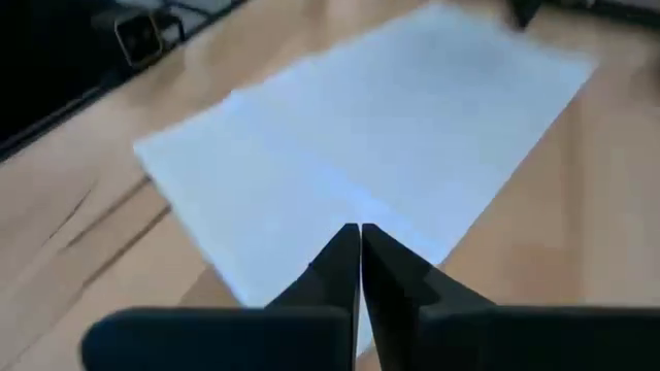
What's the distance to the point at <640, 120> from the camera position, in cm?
Roughly 34.8 cm from the viewpoint.
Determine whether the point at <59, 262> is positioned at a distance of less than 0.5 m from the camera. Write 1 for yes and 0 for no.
1
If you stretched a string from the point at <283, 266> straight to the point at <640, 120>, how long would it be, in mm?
Close to 399 mm.
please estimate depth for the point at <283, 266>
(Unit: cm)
Roughly 21.3 cm from the viewpoint.
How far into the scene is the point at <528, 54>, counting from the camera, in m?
The depth is 0.420 m.
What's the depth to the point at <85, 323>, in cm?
Roughly 18.2 cm.
